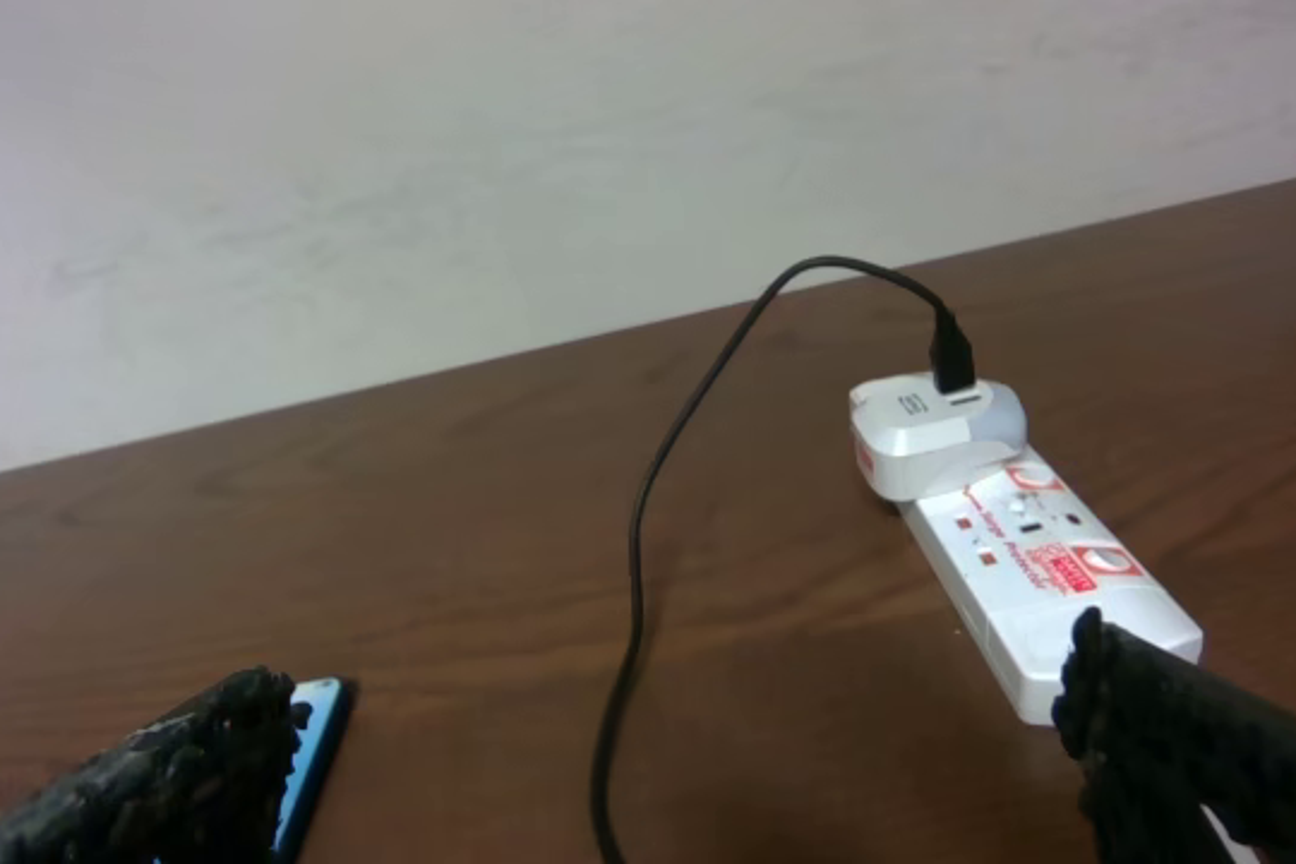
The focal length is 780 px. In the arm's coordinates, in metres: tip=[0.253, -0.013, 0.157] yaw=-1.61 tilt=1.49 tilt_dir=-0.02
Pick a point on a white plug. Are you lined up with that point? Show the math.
White plug: at (934, 440)
Spot straight below the gripper: below the picture
Gap right in the picture ≈ 0.097 m
Gap up in the picture ≈ 0.212 m
Picture right, in the arm's axes = (cos(yaw), sin(yaw)) = (cos(-1.61), sin(-1.61)) = (-0.039, -0.999)
Picture up, in the arm's axes = (-sin(yaw), cos(yaw)) = (0.999, -0.039)
Move = gap right × picture right + gap up × picture up = 0.097 × (-0.039, -0.999) + 0.212 × (0.999, -0.039) = (0.208, -0.105) m
Goal = tip + move = (0.253, -0.013) + (0.208, -0.105) = (0.461, -0.118) m
Distance to move = √(0.208² + (-0.105)²) = 0.233 m
Lined up (within 0.02 m)? 0.233 ≥ 0.02, so no
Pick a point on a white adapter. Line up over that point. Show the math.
White adapter: at (1030, 562)
Spot straight below the gripper: below the picture
Gap right in the picture ≈ 0.116 m
Gap up in the picture ≈ 0.162 m
Picture right, in the arm's axes = (cos(yaw), sin(yaw)) = (cos(-1.61), sin(-1.61)) = (-0.039, -0.999)
Picture up, in the arm's axes = (-sin(yaw), cos(yaw)) = (0.999, -0.039)
Move = gap right × picture right + gap up × picture up = 0.116 × (-0.039, -0.999) + 0.162 × (0.999, -0.039) = (0.157, -0.122) m
Goal = tip + move = (0.253, -0.013) + (0.157, -0.122) = (0.410, -0.135) m
Distance to move = √(0.157² + (-0.122)²) = 0.199 m
Lined up to begin with (within 0.02 m)? 0.199 ≥ 0.02, so no
